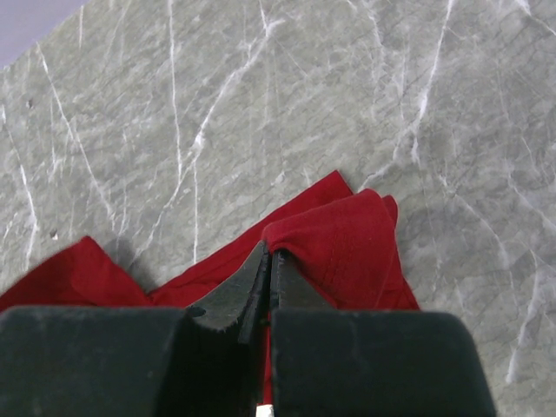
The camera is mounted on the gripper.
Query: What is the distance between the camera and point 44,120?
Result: Maybe 458 mm.
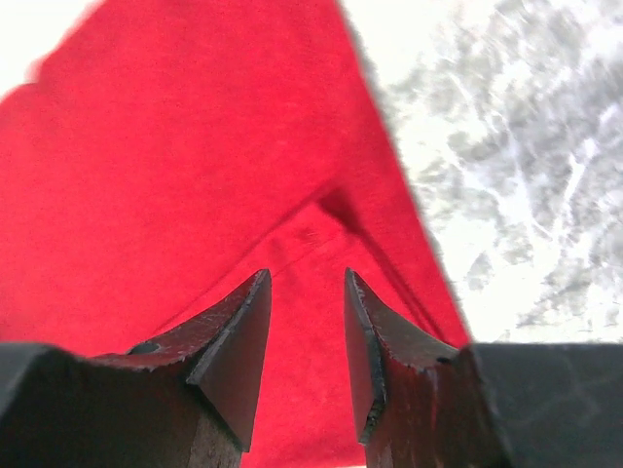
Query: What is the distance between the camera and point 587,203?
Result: Maybe 172 mm.
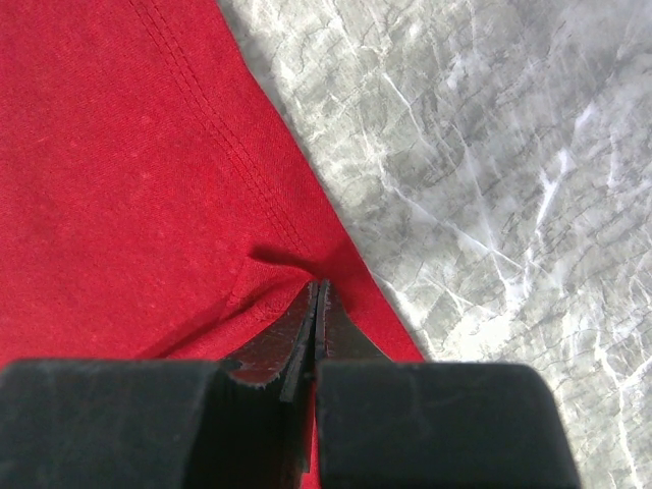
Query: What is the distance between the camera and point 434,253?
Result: Maybe 154 mm.
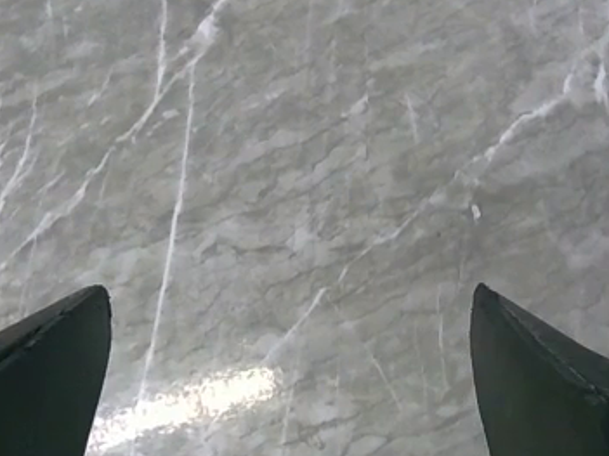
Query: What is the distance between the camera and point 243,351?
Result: Maybe 336 mm.
